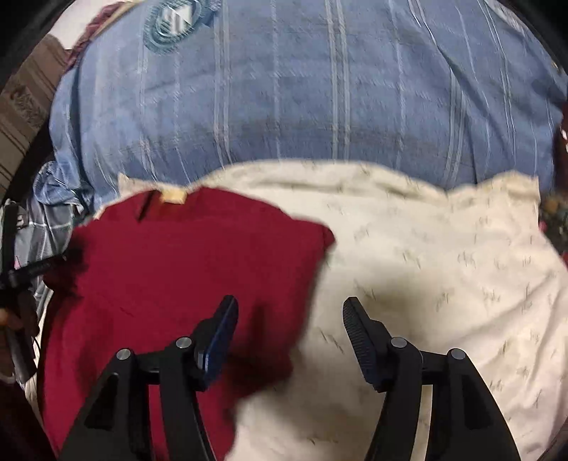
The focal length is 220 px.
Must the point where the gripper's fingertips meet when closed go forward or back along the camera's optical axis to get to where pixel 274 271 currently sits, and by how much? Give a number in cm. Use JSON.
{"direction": "forward", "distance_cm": 3.9}

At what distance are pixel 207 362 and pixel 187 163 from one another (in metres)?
0.303

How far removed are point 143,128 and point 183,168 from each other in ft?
0.356

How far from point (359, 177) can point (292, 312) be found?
190 millimetres

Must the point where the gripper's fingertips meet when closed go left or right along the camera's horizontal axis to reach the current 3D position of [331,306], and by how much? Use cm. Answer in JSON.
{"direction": "right", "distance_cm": 3.2}

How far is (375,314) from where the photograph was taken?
0.486 ft

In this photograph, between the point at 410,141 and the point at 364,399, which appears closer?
the point at 364,399

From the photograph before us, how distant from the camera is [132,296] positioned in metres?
0.152

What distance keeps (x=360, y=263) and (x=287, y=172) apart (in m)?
0.151

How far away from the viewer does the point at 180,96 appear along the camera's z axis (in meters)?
0.239

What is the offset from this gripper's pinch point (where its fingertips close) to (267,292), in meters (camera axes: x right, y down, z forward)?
(-0.016, 0.000, 0.027)

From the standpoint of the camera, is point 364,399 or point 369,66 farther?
point 369,66

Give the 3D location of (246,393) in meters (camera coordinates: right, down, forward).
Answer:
(-0.027, 0.098, 0.116)

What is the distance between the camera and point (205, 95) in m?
0.236

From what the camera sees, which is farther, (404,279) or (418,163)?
(418,163)

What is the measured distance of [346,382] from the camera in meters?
0.116

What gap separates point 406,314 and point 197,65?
386mm

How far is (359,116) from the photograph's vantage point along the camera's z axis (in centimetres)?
22.0

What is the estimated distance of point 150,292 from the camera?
15.4cm

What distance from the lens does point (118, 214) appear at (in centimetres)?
25.9

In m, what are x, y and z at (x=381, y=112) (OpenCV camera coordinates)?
(0.111, -0.156, 0.211)

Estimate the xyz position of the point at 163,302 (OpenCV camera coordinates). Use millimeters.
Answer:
(-98, 47, 148)

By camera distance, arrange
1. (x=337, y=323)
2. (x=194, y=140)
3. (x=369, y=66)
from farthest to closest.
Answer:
(x=194, y=140), (x=369, y=66), (x=337, y=323)

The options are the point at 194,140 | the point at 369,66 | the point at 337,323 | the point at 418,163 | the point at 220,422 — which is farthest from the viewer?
the point at 194,140

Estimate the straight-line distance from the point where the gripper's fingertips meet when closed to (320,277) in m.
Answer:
0.057

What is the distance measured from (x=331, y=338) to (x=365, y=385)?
0.043 m

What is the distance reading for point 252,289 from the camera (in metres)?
0.157
